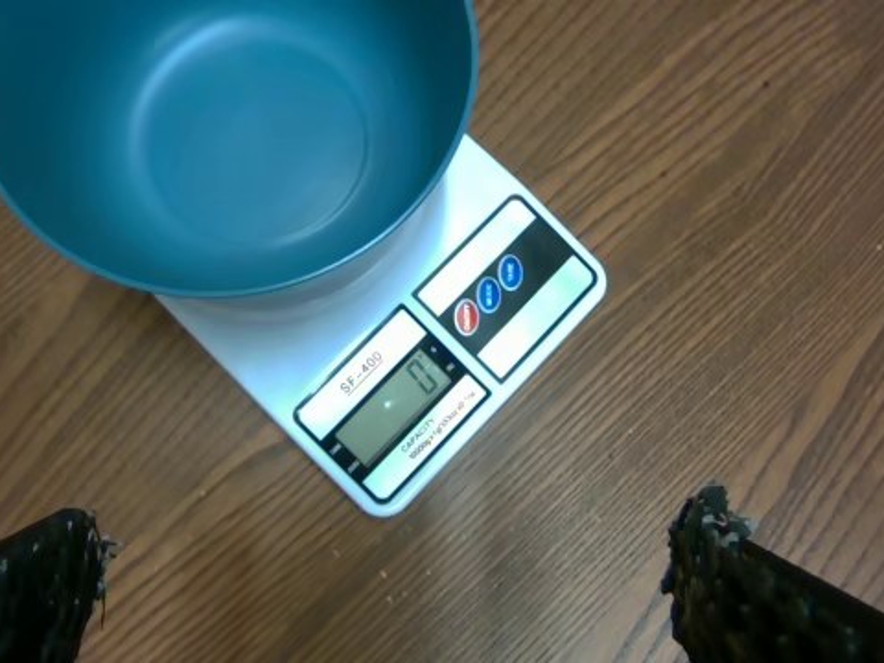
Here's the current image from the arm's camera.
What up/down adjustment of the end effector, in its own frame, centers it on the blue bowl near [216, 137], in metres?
0.035 metres up
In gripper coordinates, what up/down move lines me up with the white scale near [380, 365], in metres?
0.053 metres down
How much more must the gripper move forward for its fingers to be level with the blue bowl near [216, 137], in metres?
0.196 metres
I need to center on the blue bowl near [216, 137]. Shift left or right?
left
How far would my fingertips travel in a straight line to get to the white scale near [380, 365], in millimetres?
163 millimetres
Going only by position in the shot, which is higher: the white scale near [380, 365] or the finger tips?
the white scale near [380, 365]
